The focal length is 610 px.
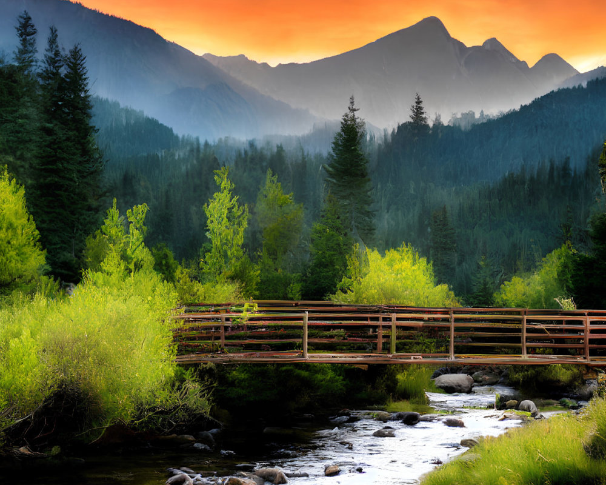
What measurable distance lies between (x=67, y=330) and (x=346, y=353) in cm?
822

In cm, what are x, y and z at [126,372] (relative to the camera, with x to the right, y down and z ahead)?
(-438, 323, 1511)

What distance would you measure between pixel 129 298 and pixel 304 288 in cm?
2873

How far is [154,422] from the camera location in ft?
54.0

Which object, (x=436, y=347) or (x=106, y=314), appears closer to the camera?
(x=106, y=314)

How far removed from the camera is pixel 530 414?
20.3m

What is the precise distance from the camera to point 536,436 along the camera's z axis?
36.7 ft

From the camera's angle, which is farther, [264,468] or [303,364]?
[303,364]

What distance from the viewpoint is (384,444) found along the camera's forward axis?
16.8m

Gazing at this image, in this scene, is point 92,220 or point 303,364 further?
point 92,220

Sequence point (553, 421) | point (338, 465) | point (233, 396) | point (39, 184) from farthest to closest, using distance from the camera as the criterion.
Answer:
point (39, 184) → point (233, 396) → point (338, 465) → point (553, 421)

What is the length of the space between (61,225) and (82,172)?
255 inches

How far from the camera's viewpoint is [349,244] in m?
53.2

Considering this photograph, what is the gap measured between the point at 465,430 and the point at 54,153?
37742 millimetres

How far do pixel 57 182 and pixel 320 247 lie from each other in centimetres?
2027

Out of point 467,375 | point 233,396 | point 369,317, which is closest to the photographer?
point 233,396

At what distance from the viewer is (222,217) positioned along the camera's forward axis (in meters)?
38.5

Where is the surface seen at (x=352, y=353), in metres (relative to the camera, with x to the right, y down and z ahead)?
(1.55, 3.50, 19.16)

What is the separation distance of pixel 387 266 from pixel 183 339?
67.0 feet

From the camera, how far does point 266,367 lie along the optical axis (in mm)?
20078

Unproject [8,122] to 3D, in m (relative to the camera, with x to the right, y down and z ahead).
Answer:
(-21.99, -8.97, 45.41)

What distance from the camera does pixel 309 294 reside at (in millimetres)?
44906

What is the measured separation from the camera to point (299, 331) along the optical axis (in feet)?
73.9
